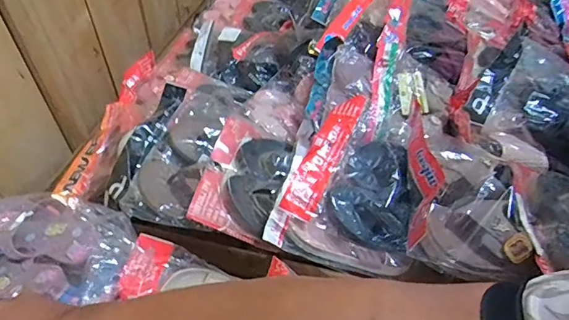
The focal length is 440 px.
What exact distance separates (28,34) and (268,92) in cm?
46.0

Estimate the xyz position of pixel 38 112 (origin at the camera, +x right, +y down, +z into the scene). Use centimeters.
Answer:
(-50.9, -9.9, 90.3)

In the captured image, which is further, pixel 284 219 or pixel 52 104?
pixel 52 104

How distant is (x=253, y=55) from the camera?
0.918 meters

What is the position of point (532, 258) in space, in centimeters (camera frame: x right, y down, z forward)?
(35.3, 14.0, 62.0)

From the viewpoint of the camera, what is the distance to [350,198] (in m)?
0.668

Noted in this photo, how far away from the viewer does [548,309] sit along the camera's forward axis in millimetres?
241

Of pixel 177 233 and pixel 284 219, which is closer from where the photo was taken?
pixel 284 219

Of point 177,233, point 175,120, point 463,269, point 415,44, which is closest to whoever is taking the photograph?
point 463,269

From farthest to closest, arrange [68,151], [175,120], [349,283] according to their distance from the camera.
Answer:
1. [68,151]
2. [175,120]
3. [349,283]

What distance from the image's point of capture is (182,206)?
0.667 meters

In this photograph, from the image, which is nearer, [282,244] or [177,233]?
[282,244]

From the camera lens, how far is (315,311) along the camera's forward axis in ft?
0.951

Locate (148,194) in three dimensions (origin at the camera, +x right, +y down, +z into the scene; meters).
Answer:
(-0.208, 0.053, 0.664)

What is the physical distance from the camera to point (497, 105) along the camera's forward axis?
77.1 cm

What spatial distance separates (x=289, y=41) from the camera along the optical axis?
93.8 cm

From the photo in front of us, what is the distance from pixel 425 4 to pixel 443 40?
0.167 metres

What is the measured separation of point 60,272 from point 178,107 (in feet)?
1.176

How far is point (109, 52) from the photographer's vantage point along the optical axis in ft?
3.527

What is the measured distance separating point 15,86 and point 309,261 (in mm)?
645

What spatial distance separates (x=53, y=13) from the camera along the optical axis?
34.22 inches

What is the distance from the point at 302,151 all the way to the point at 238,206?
5.70 inches

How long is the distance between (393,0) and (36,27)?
74.8cm
